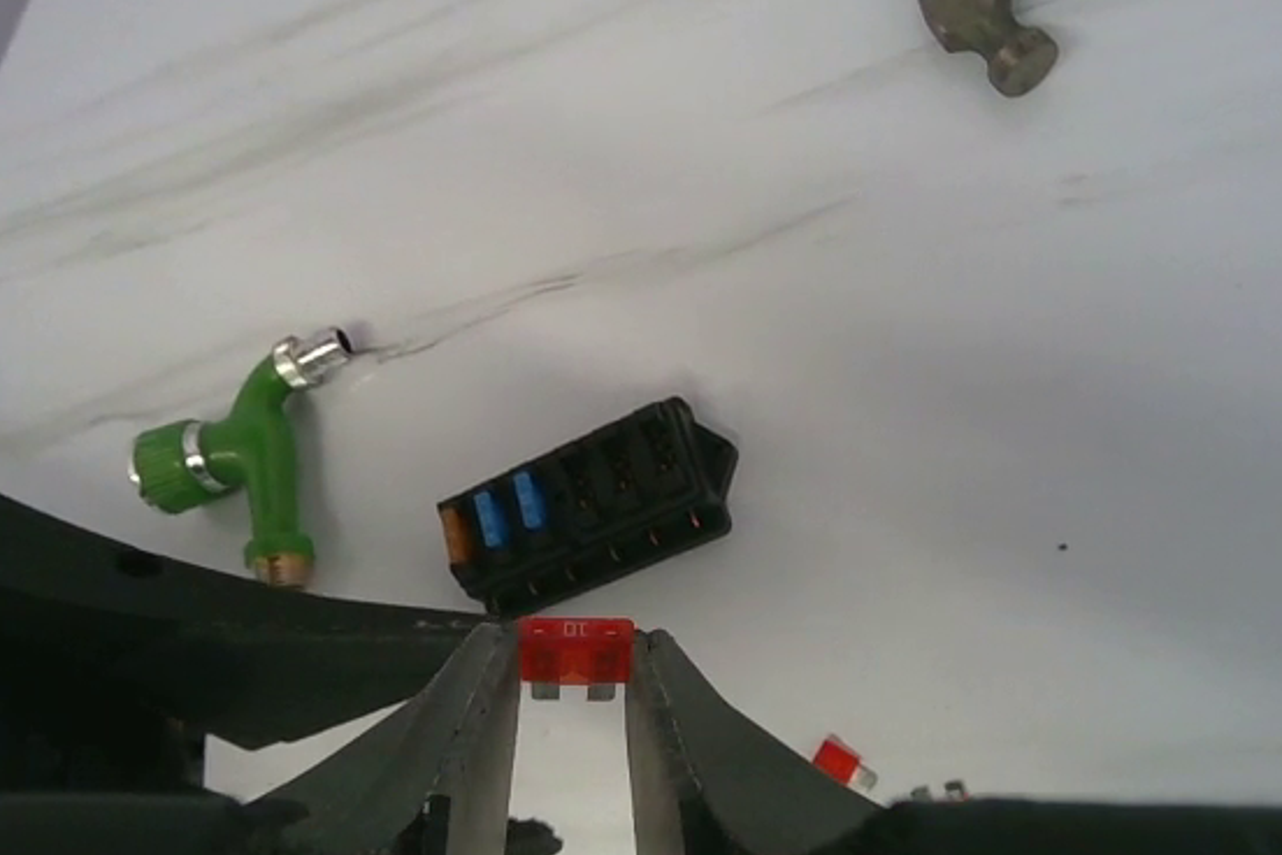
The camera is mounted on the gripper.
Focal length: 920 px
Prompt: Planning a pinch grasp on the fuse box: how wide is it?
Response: around 4.8 cm

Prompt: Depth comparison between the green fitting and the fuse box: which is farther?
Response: the green fitting

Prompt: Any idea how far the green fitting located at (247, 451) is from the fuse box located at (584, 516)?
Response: around 16.4 cm

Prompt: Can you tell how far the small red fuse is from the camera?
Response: around 14.2 cm

